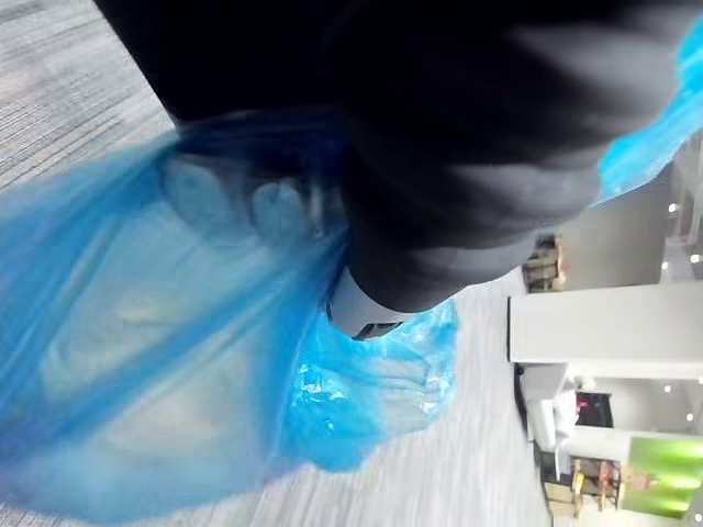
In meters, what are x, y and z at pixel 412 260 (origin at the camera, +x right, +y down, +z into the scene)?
(0.016, -0.004, 0.103)

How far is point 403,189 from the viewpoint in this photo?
0.280ft

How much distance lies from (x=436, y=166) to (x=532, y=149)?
0.069ft

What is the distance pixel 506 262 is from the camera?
0.348 feet

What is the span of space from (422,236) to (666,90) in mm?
61

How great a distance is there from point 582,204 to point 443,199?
41 mm

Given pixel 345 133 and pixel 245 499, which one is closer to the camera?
pixel 345 133

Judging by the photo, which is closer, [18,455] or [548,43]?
[548,43]

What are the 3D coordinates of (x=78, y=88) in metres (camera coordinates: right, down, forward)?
(-0.458, -0.303, 0.531)

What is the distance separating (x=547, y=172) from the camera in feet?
0.256

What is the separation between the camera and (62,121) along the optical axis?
510 mm

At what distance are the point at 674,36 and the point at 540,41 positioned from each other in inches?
0.96

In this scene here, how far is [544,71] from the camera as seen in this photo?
0.195 ft

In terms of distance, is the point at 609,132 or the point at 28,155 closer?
the point at 609,132

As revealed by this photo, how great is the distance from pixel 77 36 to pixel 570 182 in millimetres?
779

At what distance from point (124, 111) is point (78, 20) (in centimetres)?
14.8

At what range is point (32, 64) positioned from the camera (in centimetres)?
48.1

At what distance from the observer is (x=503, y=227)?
0.087 metres

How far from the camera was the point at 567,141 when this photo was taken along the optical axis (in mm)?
72

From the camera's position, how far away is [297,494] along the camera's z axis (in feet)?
2.754

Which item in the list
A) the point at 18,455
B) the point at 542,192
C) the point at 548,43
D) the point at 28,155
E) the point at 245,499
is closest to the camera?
the point at 548,43

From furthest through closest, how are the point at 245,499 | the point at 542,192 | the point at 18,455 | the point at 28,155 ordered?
the point at 245,499, the point at 28,155, the point at 18,455, the point at 542,192

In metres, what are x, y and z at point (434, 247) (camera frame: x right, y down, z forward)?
(0.023, -0.008, 0.100)
